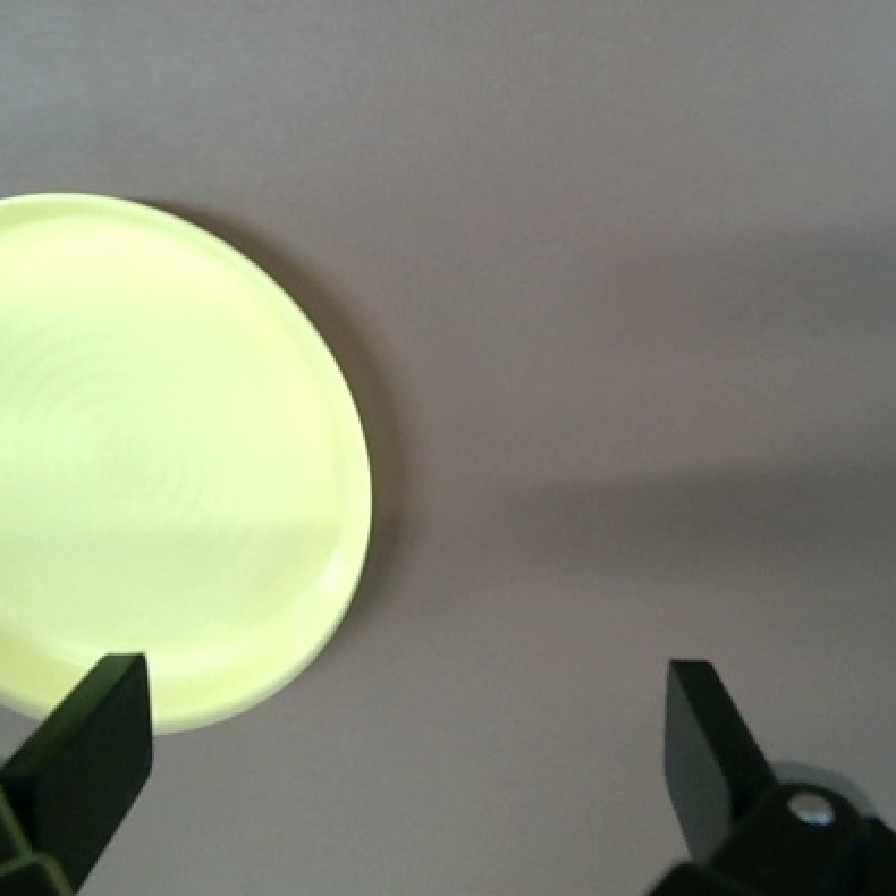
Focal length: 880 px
From the end effector fingertips to the yellow plate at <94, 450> it is 18.4 cm.
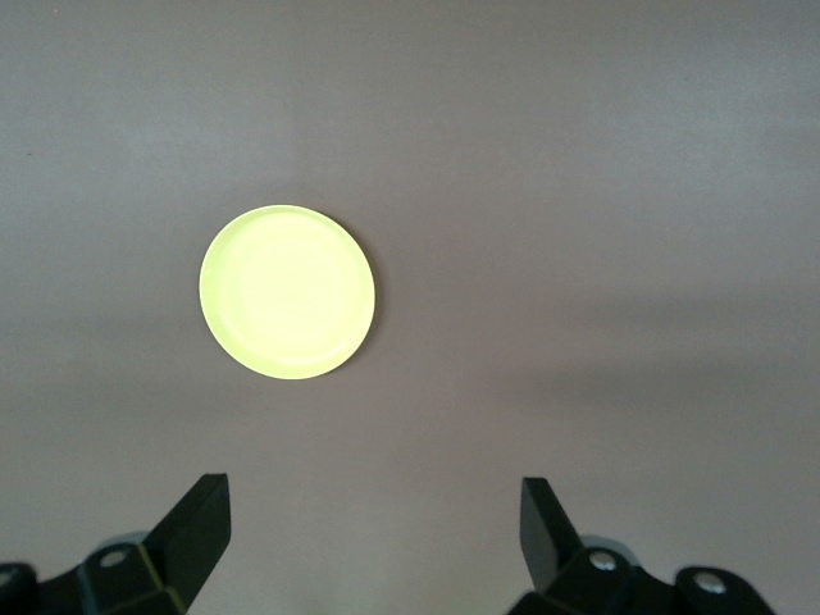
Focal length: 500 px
From the end effector fingertips to the yellow plate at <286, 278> it is 39.5 cm.
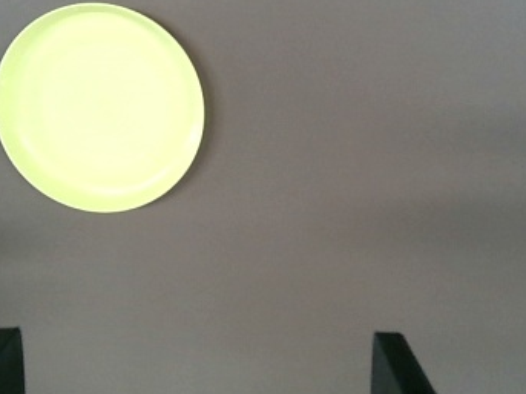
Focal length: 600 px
From the end effector fingertips to the yellow plate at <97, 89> it is 39.2 cm.
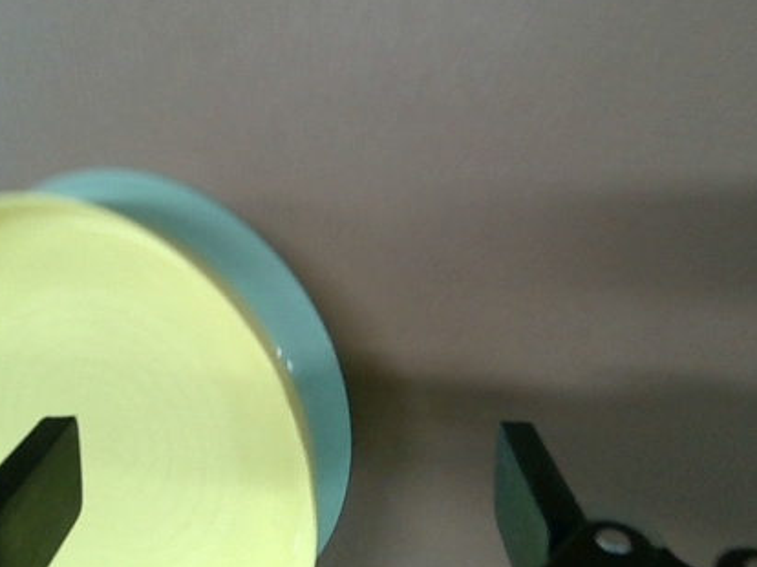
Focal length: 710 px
From the end effector fingertips to the yellow plate at <28, 308> it is 14.5 cm.
